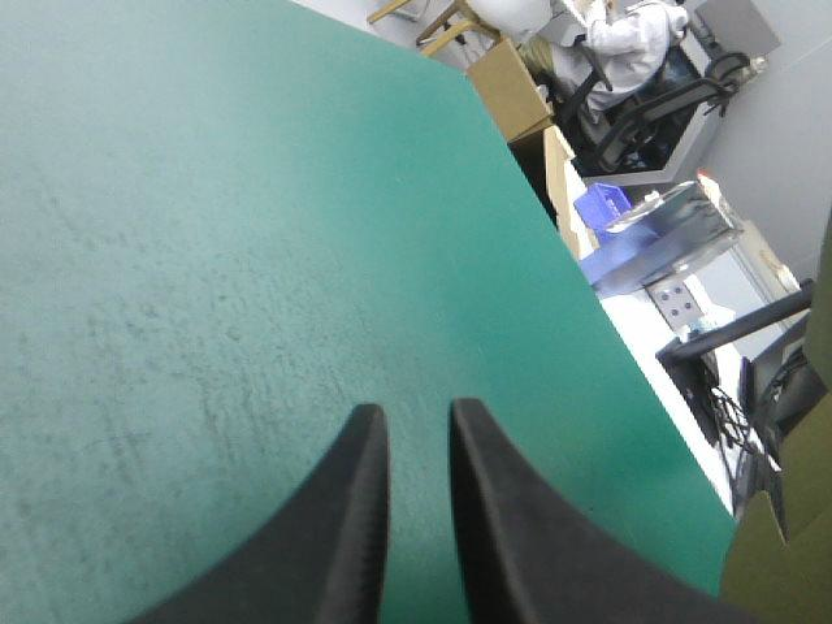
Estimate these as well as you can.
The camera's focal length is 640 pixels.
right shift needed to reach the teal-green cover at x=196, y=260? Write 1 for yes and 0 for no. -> 0
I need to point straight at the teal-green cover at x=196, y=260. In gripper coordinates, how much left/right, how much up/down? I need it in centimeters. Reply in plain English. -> Move the gripper 13.0 cm left and 5.7 cm down.
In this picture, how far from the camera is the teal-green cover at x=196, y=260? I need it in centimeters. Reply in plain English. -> Close to 39.5 cm.
